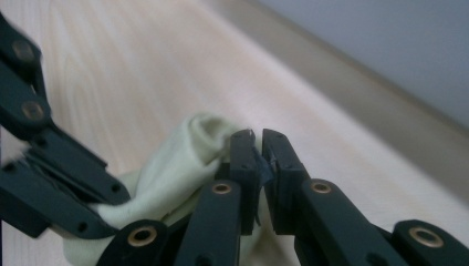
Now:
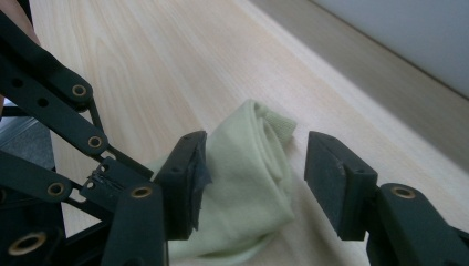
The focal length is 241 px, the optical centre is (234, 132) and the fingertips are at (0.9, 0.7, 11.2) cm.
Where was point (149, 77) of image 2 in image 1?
[119, 94]
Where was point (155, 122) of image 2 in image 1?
[122, 141]
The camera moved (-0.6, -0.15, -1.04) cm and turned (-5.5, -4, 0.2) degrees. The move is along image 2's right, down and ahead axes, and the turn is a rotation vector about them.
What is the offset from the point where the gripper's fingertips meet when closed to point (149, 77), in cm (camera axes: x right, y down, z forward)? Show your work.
Match in image 1: (119, 94)
Lens distortion: small
Corrected for the turn = (119, 94) rotated by (5.5, 4, -0.2) degrees = (137, 72)
Disparity in x = 137 - 149 = -12 px
Pixels from centre = 137 - 234 = -97 px
Depth = (focal length * move right - pixels from centre * move ahead) / disparity = (241 * (-0.6) - (-97) * (-1.04)) / (-12) = (-144.6 - 100.88) / (-12) = -245.48 / (-12) = 20.5 cm
Right of the camera = (x - centre x) * depth / focal length = (149 - 234) * 20.5 / 241 = -7.2 cm
Down from the camera = (y - centre y) * depth / focal length = (77 - 132) * 20.5 / 241 = -4.7 cm
Offset = (right, down, depth) - fingertips = (-7.2, -4.7, 20.5) - (0.9, 0.7, 11.2) = (-8.1, -5.4, 9.3) cm
Between the fingers? no
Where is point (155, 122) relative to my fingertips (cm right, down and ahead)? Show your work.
Match in image 1: (122, 141)
Lens distortion: small
Corrected for the turn = (122, 141) rotated by (5.5, 4, -0.2) degrees = (142, 118)
Disparity in x = 142 - 155 = -13 px
Pixels from centre = 142 - 234 = -92 px
Depth = (focal length * move right - pixels from centre * move ahead) / disparity = (241 * (-0.6) - (-92) * (-1.04)) / (-13) = (-144.6 - 95.68) / (-13) = -240.28 / (-13) = 18.5 cm
Right of the camera = (x - centre x) * depth / focal length = (155 - 234) * 18.5 / 241 = -6.1 cm
Down from the camera = (y - centre y) * depth / focal length = (122 - 132) * 18.5 / 241 = -0.8 cm
Offset = (right, down, depth) - fingertips = (-6.1, -0.8, 18.5) - (0.9, 0.7, 11.2) = (-7.0, -1.5, 7.3) cm
Between the fingers? no
